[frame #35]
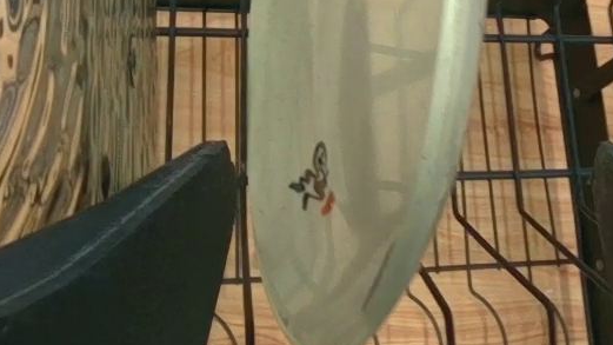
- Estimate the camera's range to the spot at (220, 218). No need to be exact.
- 6 inches
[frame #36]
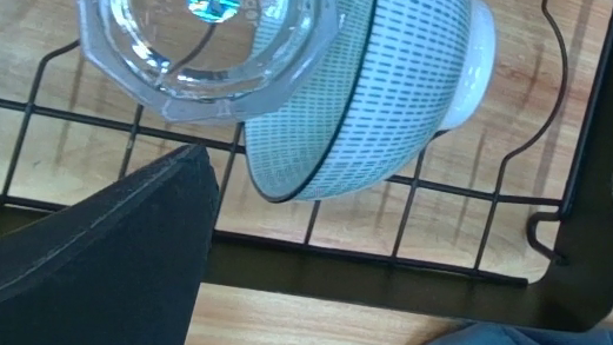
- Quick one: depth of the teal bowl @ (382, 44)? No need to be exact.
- 8 inches
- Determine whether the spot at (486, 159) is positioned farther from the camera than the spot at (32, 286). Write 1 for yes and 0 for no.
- 1
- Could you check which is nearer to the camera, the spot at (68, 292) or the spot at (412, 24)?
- the spot at (68, 292)
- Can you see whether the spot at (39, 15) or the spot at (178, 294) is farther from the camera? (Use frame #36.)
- the spot at (39, 15)
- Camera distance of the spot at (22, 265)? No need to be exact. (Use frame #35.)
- 4 inches
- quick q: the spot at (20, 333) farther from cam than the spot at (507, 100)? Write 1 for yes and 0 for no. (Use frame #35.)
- 0
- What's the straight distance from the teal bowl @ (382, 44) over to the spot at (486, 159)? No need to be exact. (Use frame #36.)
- 6 inches
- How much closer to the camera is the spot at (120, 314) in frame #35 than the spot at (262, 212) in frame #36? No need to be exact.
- 8 inches
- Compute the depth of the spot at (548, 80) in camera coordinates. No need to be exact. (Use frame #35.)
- 18 inches
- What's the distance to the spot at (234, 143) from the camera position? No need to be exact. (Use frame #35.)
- 17 inches
